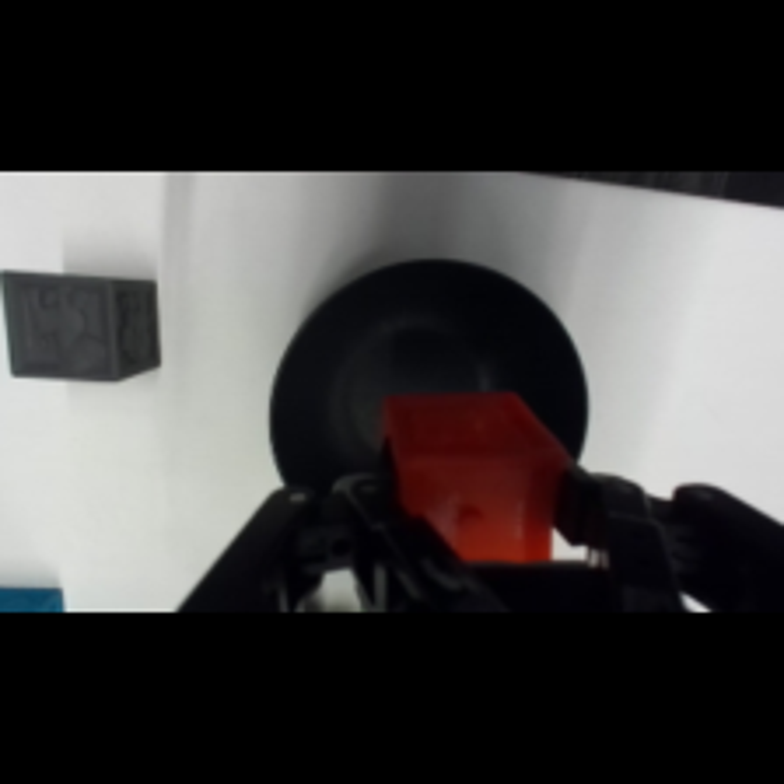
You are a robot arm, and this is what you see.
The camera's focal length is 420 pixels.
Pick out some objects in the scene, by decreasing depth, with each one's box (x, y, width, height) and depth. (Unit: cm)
1. black bowl: [273, 262, 315, 228]; 27.7 cm
2. dark gray cube: [0, 273, 161, 109]; 21.9 cm

